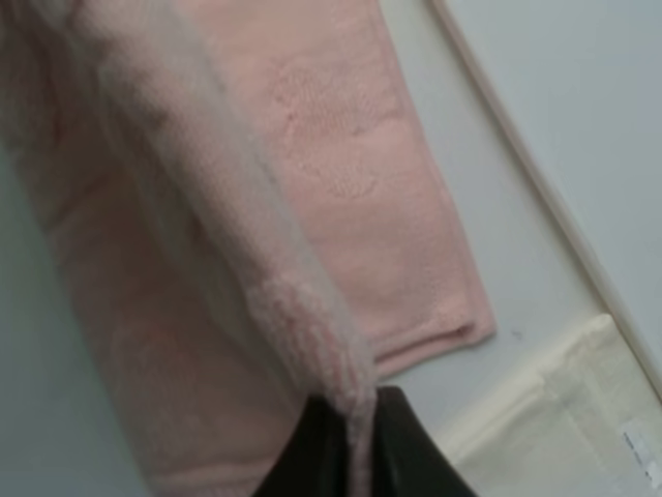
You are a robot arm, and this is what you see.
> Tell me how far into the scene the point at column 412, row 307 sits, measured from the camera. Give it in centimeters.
around 23.1 centimeters
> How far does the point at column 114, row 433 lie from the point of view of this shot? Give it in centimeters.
around 10.7 centimeters
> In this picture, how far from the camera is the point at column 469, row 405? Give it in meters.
around 0.231 meters
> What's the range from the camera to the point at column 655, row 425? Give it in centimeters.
around 25.6 centimeters
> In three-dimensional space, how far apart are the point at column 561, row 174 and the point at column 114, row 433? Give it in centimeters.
around 20.9 centimeters
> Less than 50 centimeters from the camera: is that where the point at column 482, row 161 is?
yes
